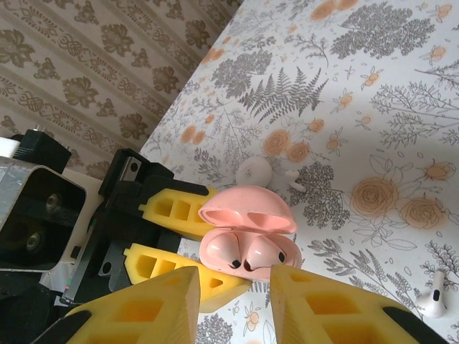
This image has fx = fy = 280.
In the tool frame, the charging case located at 251,211 is offset from the fingertips by 1 cm right, 1 cm up and 3 cm forward.
The camera sees the earbud located at 224,246 at a depth of 13 cm.
